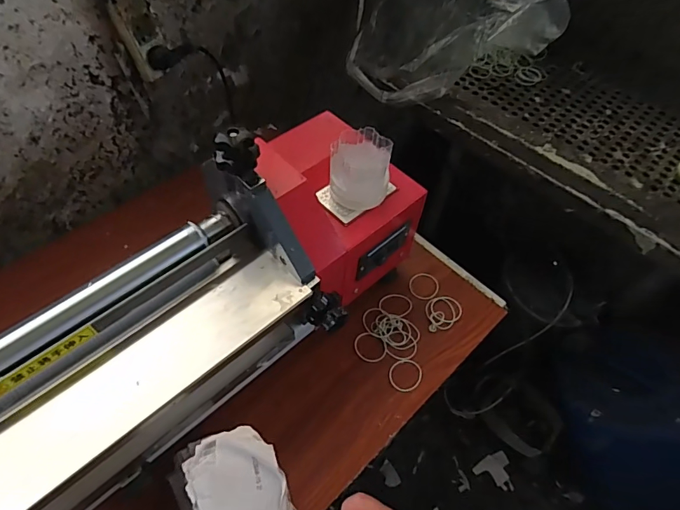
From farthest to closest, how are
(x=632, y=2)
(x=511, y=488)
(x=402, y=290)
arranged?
(x=511, y=488)
(x=632, y=2)
(x=402, y=290)

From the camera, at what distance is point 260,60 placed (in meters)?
0.980

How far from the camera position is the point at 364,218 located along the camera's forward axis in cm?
56.2

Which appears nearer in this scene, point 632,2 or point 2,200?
point 2,200

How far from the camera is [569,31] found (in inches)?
40.61

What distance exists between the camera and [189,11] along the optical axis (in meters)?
0.788

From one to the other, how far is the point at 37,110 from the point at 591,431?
1244 mm

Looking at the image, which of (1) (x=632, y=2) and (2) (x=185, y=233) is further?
(1) (x=632, y=2)

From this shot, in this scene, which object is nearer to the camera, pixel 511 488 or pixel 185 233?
pixel 185 233

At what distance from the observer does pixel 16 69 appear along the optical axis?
2.127 feet

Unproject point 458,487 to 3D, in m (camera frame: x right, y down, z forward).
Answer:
(0.324, 0.635, 1.203)

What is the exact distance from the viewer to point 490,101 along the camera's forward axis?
0.885 metres

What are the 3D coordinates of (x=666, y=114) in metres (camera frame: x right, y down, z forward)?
(0.660, -0.283, 0.889)

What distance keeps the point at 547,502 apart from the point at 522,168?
95.5 cm

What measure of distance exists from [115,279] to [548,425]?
4.021ft

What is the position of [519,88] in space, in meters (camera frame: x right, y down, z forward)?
(0.374, -0.348, 0.917)

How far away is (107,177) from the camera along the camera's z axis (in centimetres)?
87.3

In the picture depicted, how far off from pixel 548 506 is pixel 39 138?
57.00 inches

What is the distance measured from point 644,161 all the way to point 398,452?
36.91 inches

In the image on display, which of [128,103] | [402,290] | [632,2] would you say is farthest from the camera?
[632,2]

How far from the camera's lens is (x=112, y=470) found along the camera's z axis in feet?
1.423

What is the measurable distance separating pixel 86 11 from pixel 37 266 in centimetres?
42.9

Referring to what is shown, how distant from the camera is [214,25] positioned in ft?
2.751
